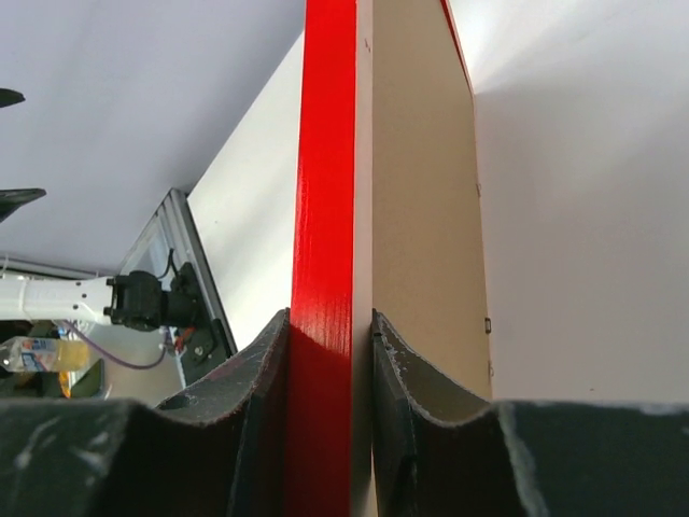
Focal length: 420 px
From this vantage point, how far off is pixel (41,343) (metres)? ~0.966 metres.
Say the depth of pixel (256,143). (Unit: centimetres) ~74.2 centimetres.
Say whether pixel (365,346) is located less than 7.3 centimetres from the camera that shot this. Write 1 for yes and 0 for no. 0
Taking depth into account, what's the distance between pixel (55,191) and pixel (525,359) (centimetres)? ~87.9 centimetres.
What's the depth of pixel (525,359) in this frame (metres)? ~0.385 metres.
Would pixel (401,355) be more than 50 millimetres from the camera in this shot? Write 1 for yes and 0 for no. 1
